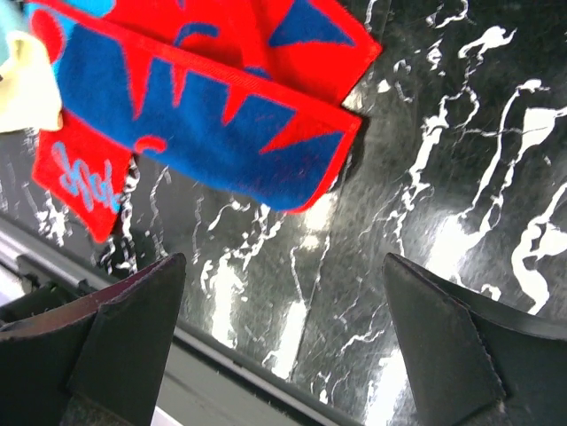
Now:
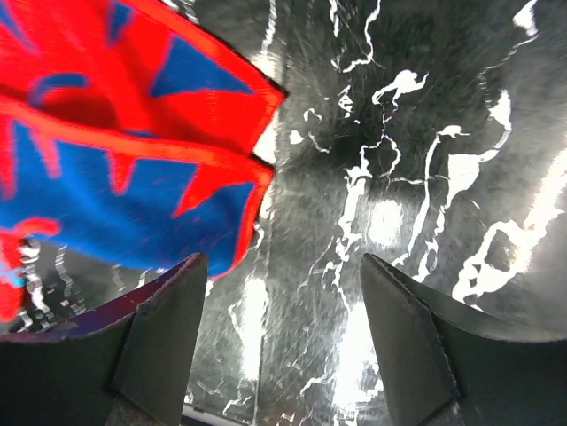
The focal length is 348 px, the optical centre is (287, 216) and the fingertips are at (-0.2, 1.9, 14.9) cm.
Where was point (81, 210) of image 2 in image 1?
[189, 134]
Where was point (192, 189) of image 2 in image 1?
[285, 132]
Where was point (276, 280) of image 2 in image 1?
[341, 224]
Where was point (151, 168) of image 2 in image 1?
[257, 104]
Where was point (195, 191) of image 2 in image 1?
[287, 134]
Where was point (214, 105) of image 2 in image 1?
[320, 55]
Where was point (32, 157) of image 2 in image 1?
[161, 87]
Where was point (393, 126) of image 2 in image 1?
[476, 79]
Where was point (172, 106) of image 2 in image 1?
[284, 55]
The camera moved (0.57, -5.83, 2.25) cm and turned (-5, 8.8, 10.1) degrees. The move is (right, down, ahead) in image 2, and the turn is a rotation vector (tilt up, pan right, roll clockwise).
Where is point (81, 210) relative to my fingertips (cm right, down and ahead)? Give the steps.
Same point in image 1: (189, 134)
Lens distortion: small
Corrected for the turn = (189, 134) rotated by (5, -8.8, -10.1) degrees = (108, 120)
Disparity in y = 120 - 210 = -90 px
Pixels from centre = 120 - 216 = -96 px
Depth = (focal length * move down - pixels from centre * move ahead) / disparity = (348 * (-5.83) - (-96) * 2.25) / (-90) = (-2028.84 - (-216)) / (-90) = -1812.84 / (-90) = 20.1 cm
Right of the camera = (x - centre x) * depth / focal length = (81 - 287) * 20.1 / 348 = -11.9 cm
Down from the camera = (y - centre y) * depth / focal length = (210 - 216) * 20.1 / 348 = -0.3 cm
From the fingertips = (right, down, depth) - fingertips = (-11.9, -0.3, 20.1) - (-0.2, 1.9, 14.9) = (-11.7, -2.2, 5.2) cm
Between the fingers? no
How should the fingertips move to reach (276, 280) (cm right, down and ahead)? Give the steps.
Same point in image 1: (341, 224)
Lens distortion: small
Corrected for the turn = (341, 224) rotated by (5, -8.8, -10.1) degrees = (285, 189)
Disparity in y = 189 - 280 = -91 px
Pixels from centre = 189 - 216 = -27 px
Depth = (focal length * move down - pixels from centre * move ahead) / disparity = (348 * (-5.83) - (-27) * 2.25) / (-91) = (-2028.84 - (-60.75)) / (-91) = -1968.09 / (-91) = 21.6 cm
Right of the camera = (x - centre x) * depth / focal length = (276 - 287) * 21.6 / 348 = -0.7 cm
Down from the camera = (y - centre y) * depth / focal length = (280 - 216) * 21.6 / 348 = 4.0 cm
From the fingertips = (right, down, depth) - fingertips = (-0.7, 4.0, 21.6) - (-0.2, 1.9, 14.9) = (-0.5, 2.1, 6.7) cm
Between the fingers? no
